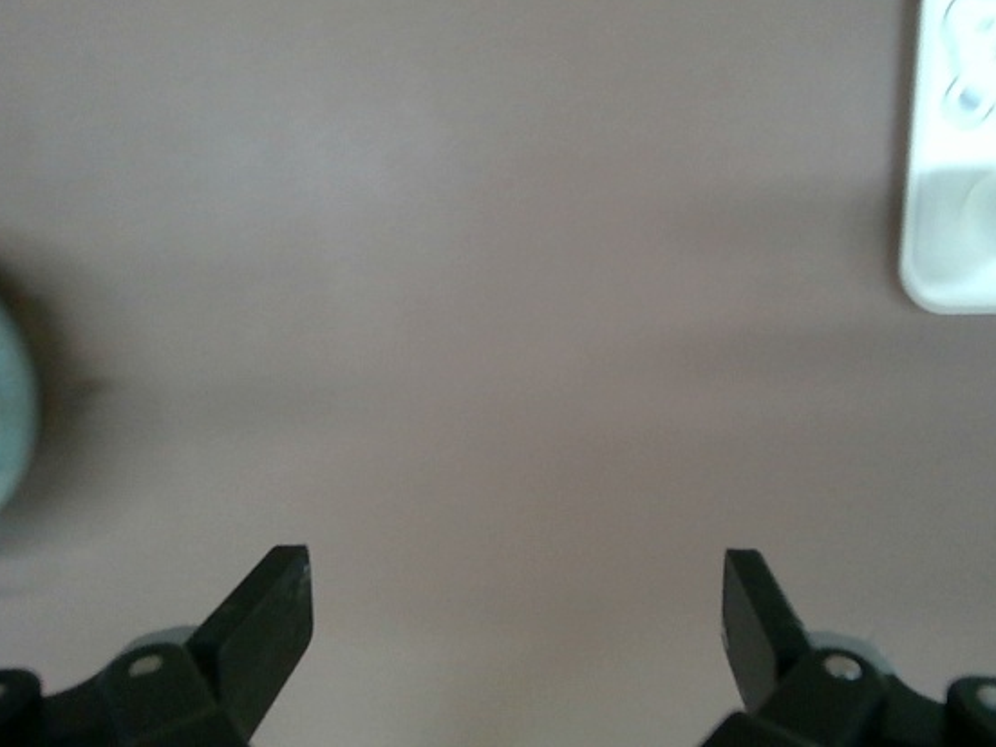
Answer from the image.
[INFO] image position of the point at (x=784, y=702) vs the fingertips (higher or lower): lower
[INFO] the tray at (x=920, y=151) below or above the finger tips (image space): above
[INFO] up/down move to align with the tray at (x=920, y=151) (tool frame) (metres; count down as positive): -0.145
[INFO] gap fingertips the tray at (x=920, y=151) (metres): 0.405
